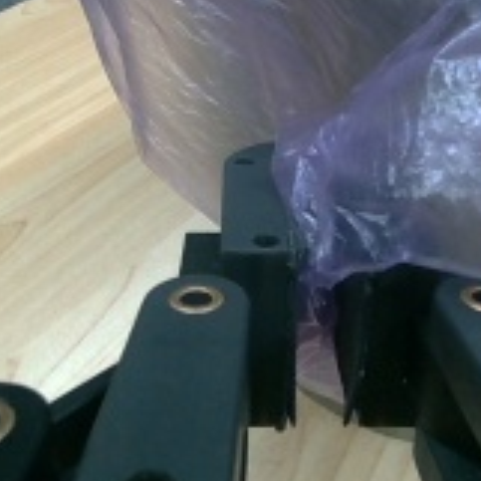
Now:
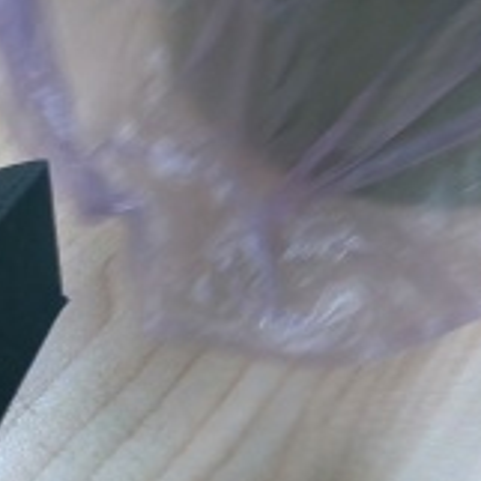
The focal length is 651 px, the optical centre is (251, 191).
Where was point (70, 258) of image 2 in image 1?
out of view
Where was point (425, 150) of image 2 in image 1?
hidden
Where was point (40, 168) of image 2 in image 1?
on the gripper
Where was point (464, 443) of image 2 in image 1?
out of view
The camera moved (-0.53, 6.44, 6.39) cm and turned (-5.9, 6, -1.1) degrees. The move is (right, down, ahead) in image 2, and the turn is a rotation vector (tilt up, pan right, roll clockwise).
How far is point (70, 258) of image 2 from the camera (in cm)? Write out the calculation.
Match in image 1: out of view, so can't triangulate
Estimated depth ≈ 16.9 cm
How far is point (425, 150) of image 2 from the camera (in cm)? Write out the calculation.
Match in image 1: hidden, so can't triangulate
Estimated depth ≈ 19.7 cm
